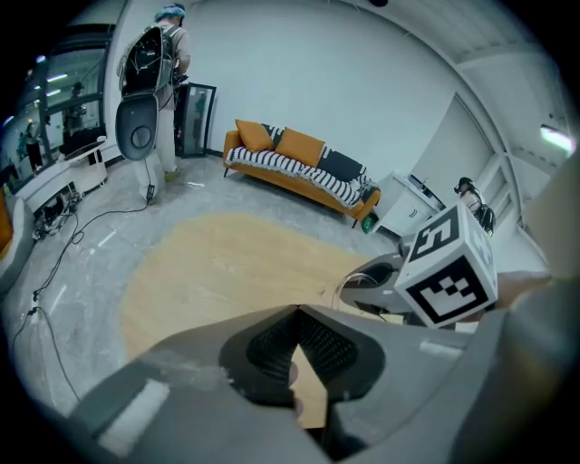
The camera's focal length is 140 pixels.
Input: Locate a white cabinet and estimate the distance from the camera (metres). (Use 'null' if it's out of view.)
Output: x=411, y=209, 1.4 meters
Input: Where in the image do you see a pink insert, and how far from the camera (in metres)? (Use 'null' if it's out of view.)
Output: null
